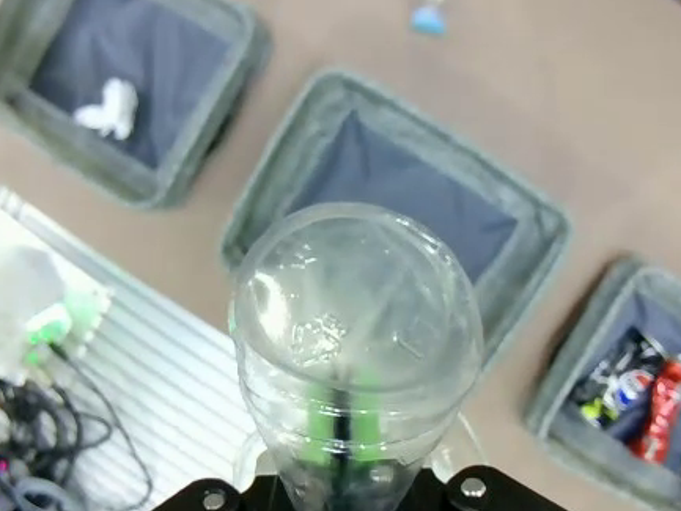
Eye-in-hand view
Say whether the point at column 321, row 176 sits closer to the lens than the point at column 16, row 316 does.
yes

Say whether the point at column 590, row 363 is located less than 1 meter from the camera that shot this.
yes

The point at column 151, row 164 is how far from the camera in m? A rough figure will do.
approximately 0.60 meters

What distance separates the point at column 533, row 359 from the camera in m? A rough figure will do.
approximately 0.61 meters

